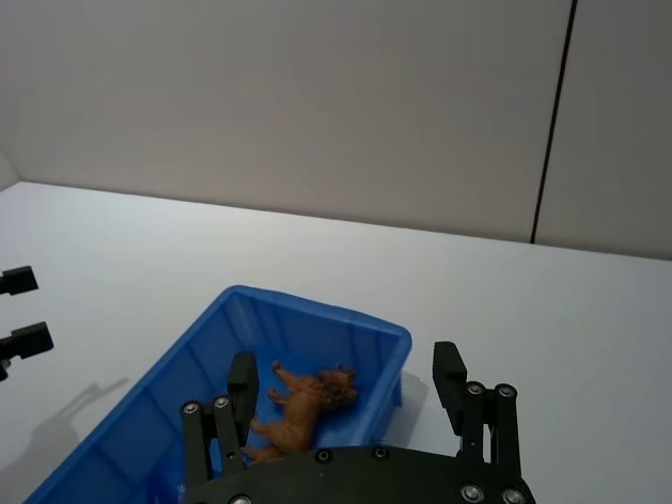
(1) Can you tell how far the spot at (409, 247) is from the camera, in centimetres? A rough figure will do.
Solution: 51
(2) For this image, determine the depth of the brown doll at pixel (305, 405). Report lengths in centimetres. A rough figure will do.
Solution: 32
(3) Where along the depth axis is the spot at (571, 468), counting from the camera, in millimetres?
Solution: 289
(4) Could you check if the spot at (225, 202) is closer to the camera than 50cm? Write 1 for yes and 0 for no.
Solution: 0
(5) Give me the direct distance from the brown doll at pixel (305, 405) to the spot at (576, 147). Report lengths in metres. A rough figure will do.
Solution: 0.35
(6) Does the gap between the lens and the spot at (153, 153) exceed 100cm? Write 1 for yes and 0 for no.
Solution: 0
